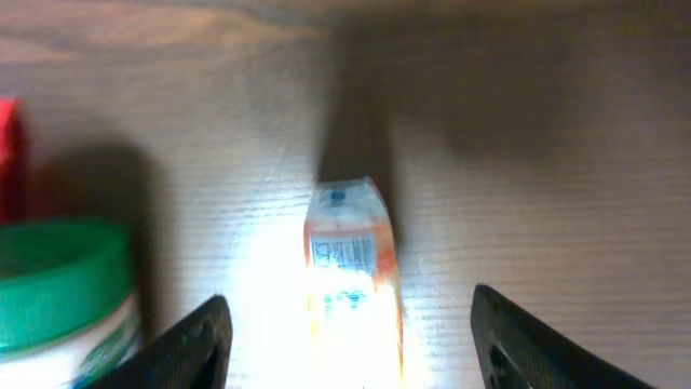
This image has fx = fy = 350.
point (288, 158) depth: 6 inches.
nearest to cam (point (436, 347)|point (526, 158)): Point (526, 158).
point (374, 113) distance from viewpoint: 5 inches.
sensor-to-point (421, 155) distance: 6 inches.
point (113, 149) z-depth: 6 inches.
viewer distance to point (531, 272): 6 inches.
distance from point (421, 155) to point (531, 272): 3 inches.
